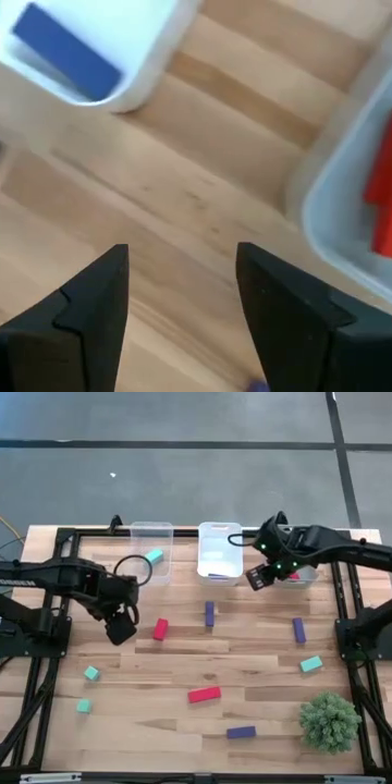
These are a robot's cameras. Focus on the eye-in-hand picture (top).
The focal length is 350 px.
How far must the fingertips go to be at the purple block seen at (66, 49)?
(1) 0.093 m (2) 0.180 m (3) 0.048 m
2
